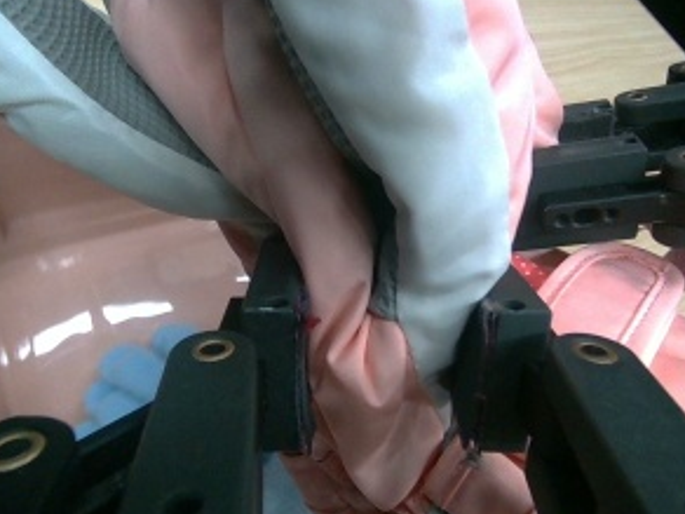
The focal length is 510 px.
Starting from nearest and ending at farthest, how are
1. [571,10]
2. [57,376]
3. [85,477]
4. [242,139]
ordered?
[85,477], [242,139], [57,376], [571,10]

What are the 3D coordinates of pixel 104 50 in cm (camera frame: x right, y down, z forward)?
(-4.0, -3.5, 8.4)

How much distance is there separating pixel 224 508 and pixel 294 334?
0.112 ft

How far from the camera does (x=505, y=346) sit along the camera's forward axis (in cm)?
7.9

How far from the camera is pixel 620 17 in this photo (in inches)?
23.06

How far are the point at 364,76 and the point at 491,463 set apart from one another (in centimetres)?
7.0

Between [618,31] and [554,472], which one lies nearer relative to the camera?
[554,472]

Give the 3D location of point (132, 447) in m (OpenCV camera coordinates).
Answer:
(-0.029, 0.026, 0.069)

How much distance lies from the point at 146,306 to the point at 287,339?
20.1cm

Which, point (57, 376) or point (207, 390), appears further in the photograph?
point (57, 376)

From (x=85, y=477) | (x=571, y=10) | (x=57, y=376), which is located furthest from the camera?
(x=571, y=10)

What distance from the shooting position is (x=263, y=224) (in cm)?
9.9

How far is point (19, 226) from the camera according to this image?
25.2 centimetres

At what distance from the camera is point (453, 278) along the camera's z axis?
80 millimetres

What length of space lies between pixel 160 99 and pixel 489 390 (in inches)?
2.90

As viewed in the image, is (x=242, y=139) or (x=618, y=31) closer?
(x=242, y=139)

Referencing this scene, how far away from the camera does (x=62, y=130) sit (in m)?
0.079

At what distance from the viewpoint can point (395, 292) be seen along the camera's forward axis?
0.085 m

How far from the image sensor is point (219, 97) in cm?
8.1

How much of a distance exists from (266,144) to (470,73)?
0.107ft

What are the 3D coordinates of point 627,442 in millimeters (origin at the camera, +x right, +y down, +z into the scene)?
(31, 21, 57)

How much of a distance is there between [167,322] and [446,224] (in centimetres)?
21.3

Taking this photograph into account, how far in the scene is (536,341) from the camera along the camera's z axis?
7.9 cm
